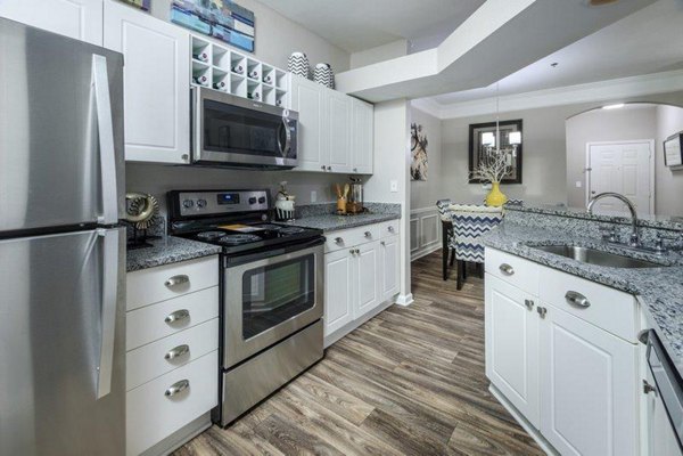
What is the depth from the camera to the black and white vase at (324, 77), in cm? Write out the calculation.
Edge pixels: (325, 63), (325, 86)
Real size parallel to the image plane ~ 20.5 cm
Apparent size = 86 - 63 = 23 px
Focal length ~ 310 px
Distance from the camera = focal length * real size / apparent size = 310 * 20.5 / 23 = 276.3 cm
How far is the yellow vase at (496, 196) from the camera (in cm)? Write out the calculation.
Edge pixels: (496, 181), (496, 207)
Real size parallel to the image plane ~ 31.7 cm
Apparent size = 207 - 181 = 26 px
Distance from the camera = focal length * real size / apparent size = 310 * 31.7 / 26 = 378.0 cm
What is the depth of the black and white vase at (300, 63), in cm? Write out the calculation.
Edge pixels: (299, 51), (299, 76)
Real size parallel to the image plane ~ 19.7 cm
Apparent size = 76 - 51 = 25 px
Distance from the camera = focal length * real size / apparent size = 310 * 19.7 / 25 = 244.3 cm
